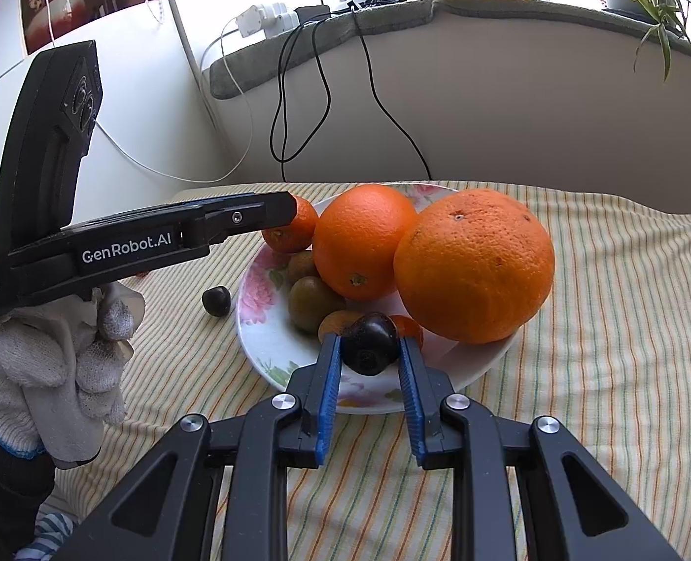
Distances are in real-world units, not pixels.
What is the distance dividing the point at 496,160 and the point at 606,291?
0.925ft

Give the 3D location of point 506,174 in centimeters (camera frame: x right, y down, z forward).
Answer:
(22.9, -15.1, 37.2)

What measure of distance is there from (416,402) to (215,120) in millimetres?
638

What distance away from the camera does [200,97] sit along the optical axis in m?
0.485

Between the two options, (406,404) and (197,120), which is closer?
(406,404)

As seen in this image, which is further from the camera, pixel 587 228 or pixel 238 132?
pixel 238 132

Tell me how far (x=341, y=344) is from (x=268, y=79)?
47.1 centimetres

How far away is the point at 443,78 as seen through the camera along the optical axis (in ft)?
1.016

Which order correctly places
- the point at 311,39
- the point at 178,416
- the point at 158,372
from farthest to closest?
the point at 311,39 → the point at 158,372 → the point at 178,416

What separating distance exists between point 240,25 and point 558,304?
2.130ft

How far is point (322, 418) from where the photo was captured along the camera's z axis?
7.5 centimetres

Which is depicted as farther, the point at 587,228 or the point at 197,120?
the point at 197,120

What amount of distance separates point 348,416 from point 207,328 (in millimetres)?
139

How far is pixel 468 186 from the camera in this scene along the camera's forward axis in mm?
262

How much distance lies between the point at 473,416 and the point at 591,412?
0.340 ft

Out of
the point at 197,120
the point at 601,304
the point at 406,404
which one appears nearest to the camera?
the point at 406,404

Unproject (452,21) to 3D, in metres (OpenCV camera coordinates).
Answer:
(0.122, -0.309, 0.247)

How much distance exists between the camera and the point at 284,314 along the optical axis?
0.190 metres

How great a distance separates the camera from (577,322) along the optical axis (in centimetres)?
14.4

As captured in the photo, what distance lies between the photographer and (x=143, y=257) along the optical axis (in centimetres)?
8.4

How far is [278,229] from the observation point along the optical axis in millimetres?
195

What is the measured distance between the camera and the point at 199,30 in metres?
0.404

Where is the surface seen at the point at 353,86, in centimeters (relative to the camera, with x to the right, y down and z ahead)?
(0.7, -27.3, 36.7)
